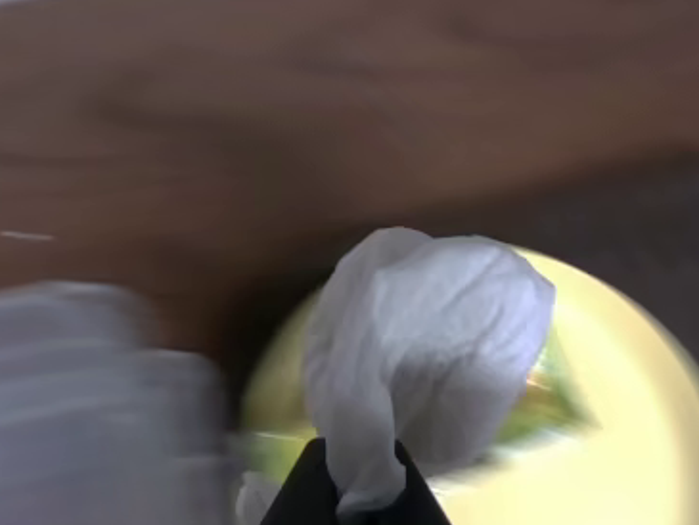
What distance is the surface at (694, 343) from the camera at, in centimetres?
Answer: 28.0 centimetres
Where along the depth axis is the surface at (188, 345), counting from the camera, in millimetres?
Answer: 275 millimetres
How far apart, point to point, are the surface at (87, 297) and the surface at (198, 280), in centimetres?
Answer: 5.1 centimetres
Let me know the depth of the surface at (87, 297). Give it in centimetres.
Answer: 28.4 centimetres
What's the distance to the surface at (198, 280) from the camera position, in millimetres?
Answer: 289 millimetres
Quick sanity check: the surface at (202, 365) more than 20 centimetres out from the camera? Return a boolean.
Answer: true
